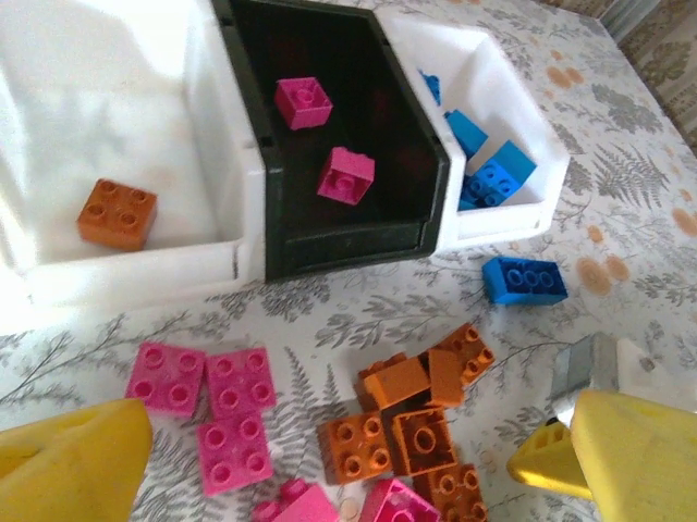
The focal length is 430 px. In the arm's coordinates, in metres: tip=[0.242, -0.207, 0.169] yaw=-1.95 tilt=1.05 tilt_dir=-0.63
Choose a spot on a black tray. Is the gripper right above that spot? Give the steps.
Black tray: at (349, 246)
Where the gripper would land: (250, 469)
Gap right in the picture ≈ 0.041 m
Gap up in the picture ≈ 0.122 m
Picture right, in the arm's axes = (cos(yaw), sin(yaw)) = (cos(-1.95), sin(-1.95)) = (-0.370, -0.929)
Picture up, in the arm's axes = (-sin(yaw), cos(yaw)) = (0.929, -0.370)
Move = gap right × picture right + gap up × picture up = 0.041 × (-0.370, -0.929) + 0.122 × (0.929, -0.370) = (0.098, -0.083) m
Target = tip + move = (0.242, -0.207) + (0.098, -0.083) = (0.340, -0.290) m
Length of the move = √(0.098² + (-0.083)²) = 0.128 m
Lined up (within 0.02 m)? 0.128 ≥ 0.02, so no
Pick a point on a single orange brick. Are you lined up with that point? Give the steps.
Single orange brick: at (117, 213)
Where the gripper would land: (250, 469)
Gap right in the picture ≈ -0.087 m
Gap up in the picture ≈ 0.122 m
Picture right, in the arm's axes = (cos(yaw), sin(yaw)) = (cos(-1.95), sin(-1.95)) = (-0.370, -0.929)
Picture up, in the arm's axes = (-sin(yaw), cos(yaw)) = (0.929, -0.370)
Move = gap right × picture right + gap up × picture up = -0.087 × (-0.370, -0.929) + 0.122 × (0.929, -0.370) = (0.146, 0.036) m
Target = tip + move = (0.242, -0.207) + (0.146, 0.036) = (0.388, -0.171) m
Length of the move = √(0.146² + 0.036²) = 0.150 m
Lined up (within 0.02 m)? 0.150 ≥ 0.02, so no
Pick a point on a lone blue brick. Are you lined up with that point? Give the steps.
Lone blue brick: at (525, 281)
Where the gripper would land: (250, 469)
Gap right in the picture ≈ 0.194 m
Gap up in the picture ≈ 0.135 m
Picture right, in the arm's axes = (cos(yaw), sin(yaw)) = (cos(-1.95), sin(-1.95)) = (-0.370, -0.929)
Picture up, in the arm's axes = (-sin(yaw), cos(yaw)) = (0.929, -0.370)
Move = gap right × picture right + gap up × picture up = 0.194 × (-0.370, -0.929) + 0.135 × (0.929, -0.370) = (0.054, -0.230) m
Target = tip + move = (0.242, -0.207) + (0.054, -0.230) = (0.296, -0.437) m
Length of the move = √(0.054² + (-0.230)²) = 0.236 m
Lined up (within 0.02 m)? 0.236 ≥ 0.02, so no
